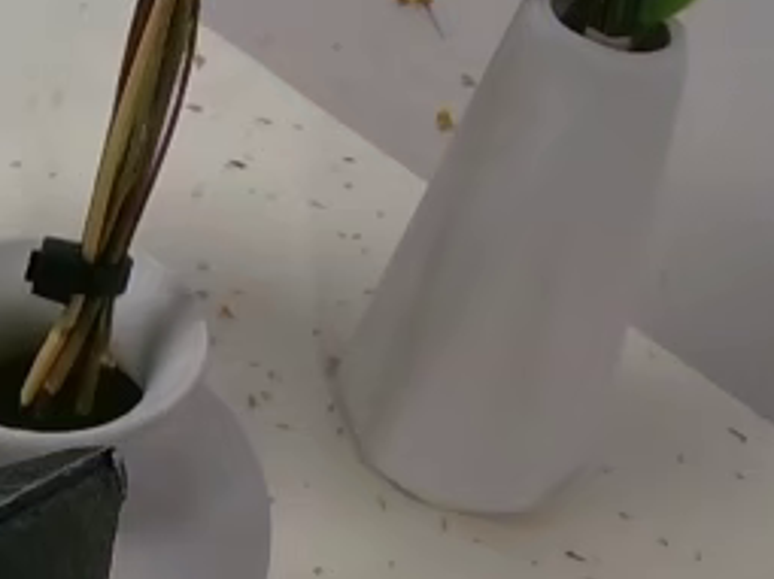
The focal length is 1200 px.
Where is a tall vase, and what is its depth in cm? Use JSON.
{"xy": [475, 383], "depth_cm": 31.4}
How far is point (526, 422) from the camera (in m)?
0.319
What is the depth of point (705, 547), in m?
0.353
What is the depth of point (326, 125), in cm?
46.7
